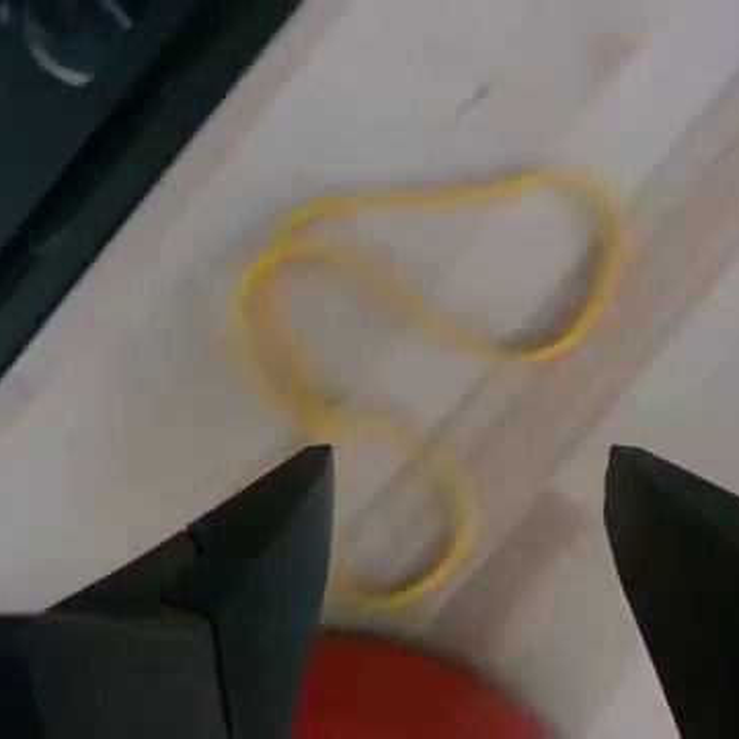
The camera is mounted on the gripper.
Is the red disc at (389, 690) to the gripper's left or to its right? Answer in a sentence.
=> Horizontally, the red disc at (389, 690) is offset from the gripper to the left.
To get the red disc at (389, 690) straight ahead of the gripper, up or down in its camera view? Answer in a sentence.
=> For pointing at the red disc at (389, 690), the required shift in the wrist image is down.
Looking at this photo, what's the depth of the red disc at (389, 690), in mm? Answer in a sentence.
=> The red disc at (389, 690) appears at a camera distance of 127 millimetres.
